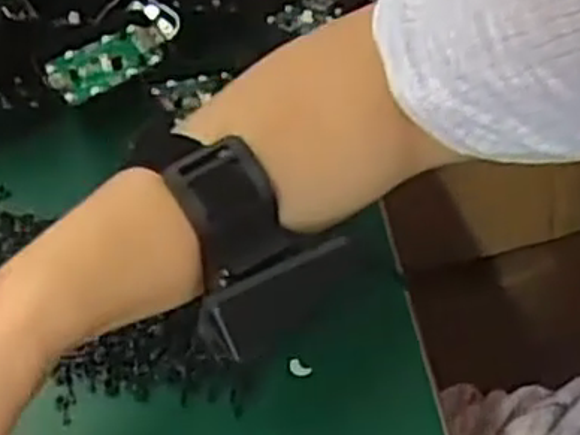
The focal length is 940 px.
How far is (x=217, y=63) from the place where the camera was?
0.521m

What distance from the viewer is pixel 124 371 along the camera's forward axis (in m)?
0.424

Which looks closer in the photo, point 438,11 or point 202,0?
point 438,11

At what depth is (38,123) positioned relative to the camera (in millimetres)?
518

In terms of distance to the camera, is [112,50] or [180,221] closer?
[180,221]

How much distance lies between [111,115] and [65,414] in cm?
18.5

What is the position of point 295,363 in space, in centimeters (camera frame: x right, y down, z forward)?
(0.2, 6.6, 42.5)

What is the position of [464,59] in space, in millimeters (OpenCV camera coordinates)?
(62, -56, 338)

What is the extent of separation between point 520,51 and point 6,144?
0.310 meters

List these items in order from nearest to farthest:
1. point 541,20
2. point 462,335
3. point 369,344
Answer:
point 541,20
point 369,344
point 462,335

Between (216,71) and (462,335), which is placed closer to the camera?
(216,71)

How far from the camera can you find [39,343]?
12.85 inches

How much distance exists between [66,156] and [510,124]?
283 millimetres

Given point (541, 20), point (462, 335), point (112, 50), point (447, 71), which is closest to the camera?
point (541, 20)

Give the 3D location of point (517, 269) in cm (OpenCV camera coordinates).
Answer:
(19.5, 4.5, 80.9)

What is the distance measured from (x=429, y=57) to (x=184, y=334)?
0.555ft

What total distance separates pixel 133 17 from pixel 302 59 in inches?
6.18

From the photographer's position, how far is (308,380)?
0.425 meters

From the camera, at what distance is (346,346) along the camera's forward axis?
16.70 inches

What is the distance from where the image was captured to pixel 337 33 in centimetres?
39.8

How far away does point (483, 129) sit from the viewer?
1.185ft

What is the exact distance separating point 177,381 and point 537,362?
511 mm

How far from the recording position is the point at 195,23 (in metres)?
0.532
